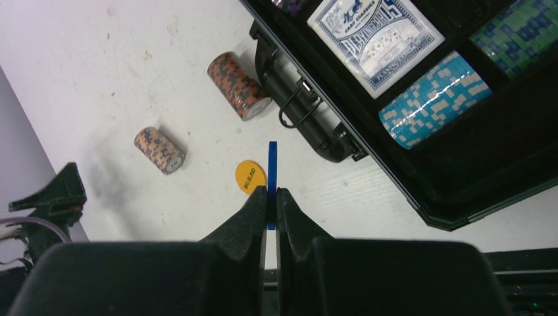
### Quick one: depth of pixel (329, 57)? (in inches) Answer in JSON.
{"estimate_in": 9.6}

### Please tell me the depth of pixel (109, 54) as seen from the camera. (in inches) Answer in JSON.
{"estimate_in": 18.0}

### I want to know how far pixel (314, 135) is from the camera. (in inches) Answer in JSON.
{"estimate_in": 11.3}

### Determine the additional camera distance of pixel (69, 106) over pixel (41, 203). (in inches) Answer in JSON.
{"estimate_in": 4.8}

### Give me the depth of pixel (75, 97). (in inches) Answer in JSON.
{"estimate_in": 21.8}

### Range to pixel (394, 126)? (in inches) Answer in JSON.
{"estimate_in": 8.5}

